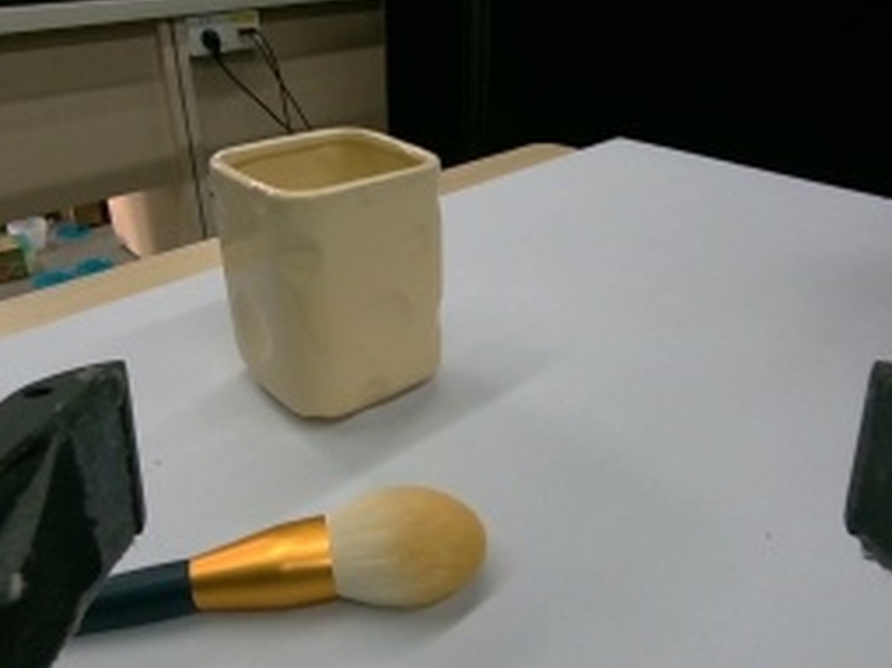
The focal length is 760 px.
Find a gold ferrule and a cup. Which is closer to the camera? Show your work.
Gold ferrule: pixel (267, 571), depth ≈ 23.8 cm
Cup: pixel (327, 190), depth ≈ 28.0 cm
Depths: 23.8 < 28.0
Closer to the camera: gold ferrule
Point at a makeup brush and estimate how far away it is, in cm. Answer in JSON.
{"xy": [390, 554], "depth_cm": 23.5}
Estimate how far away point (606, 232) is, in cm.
53.5
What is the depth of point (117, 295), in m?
0.500
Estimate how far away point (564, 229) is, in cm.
54.0
